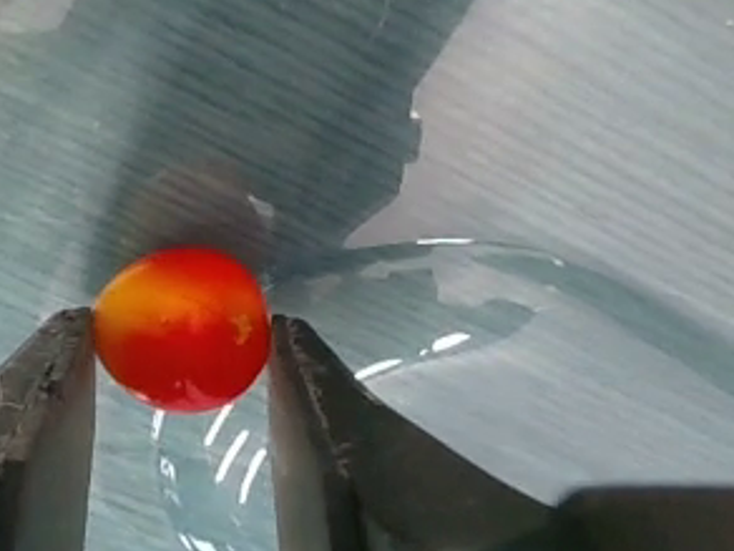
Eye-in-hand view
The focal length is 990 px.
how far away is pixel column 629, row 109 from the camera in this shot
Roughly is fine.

14 cm

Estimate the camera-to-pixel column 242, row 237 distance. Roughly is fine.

15 cm

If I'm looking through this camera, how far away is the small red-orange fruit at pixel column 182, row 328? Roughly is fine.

14 cm

